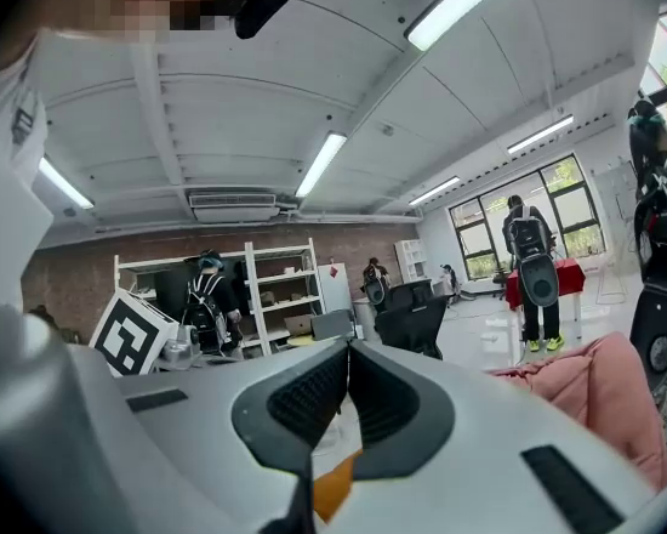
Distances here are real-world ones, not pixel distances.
<question>Distance of the point at <372, 163> relative to the point at <250, 162>?</question>
<answer>~1.85 m</answer>
<question>I want to know how far the point at <330, 172> is from the camera.</question>
<answer>~2.78 m</answer>
<question>How far does the camera sit from the point at <250, 162>?</question>
<answer>~2.15 m</answer>
<question>Camera-to-point at <372, 163> range?</question>
<answer>~2.63 m</answer>
